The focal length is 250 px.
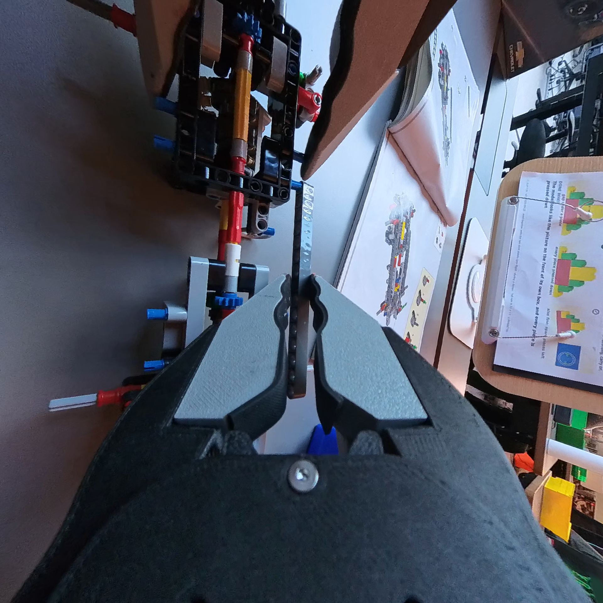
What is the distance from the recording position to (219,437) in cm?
6.1

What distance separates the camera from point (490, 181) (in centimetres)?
52.5

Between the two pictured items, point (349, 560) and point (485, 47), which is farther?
point (485, 47)

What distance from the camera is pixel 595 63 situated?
142.6cm

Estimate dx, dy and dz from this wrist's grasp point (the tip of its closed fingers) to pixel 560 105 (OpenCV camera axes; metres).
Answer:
(1.757, -1.316, 1.566)

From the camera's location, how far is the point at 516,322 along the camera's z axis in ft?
1.142

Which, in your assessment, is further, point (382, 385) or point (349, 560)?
point (382, 385)

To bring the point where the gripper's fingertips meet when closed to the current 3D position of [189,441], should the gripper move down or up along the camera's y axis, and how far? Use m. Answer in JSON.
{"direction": "down", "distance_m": 0.047}

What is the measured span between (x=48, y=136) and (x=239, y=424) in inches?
6.10

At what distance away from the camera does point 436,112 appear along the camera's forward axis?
0.298 meters

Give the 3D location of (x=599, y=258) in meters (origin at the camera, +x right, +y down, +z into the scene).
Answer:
(0.390, -0.056, 0.331)

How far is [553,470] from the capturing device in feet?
6.264

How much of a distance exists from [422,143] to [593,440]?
241.2 cm

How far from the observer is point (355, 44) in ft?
0.320

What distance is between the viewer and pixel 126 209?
136mm

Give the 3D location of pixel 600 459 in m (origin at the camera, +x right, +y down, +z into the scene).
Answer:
(1.243, 0.659, 1.052)

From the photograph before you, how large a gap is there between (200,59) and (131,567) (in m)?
0.164

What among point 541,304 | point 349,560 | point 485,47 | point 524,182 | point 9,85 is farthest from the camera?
point 485,47

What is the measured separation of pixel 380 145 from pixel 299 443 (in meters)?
0.310

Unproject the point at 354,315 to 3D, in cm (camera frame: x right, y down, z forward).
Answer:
(2.1, 0.6, 10.2)

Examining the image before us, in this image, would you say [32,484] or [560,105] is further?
[560,105]

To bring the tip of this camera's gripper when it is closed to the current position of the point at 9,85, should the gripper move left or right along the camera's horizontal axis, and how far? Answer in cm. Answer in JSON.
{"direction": "left", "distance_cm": 12.3}

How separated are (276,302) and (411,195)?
0.288 m

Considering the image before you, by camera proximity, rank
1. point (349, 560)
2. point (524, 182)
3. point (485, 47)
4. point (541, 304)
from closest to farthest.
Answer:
point (349, 560) < point (541, 304) < point (524, 182) < point (485, 47)

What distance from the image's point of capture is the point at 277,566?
1.54 inches

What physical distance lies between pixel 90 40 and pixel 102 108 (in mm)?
30

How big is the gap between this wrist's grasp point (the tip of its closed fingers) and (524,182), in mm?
419
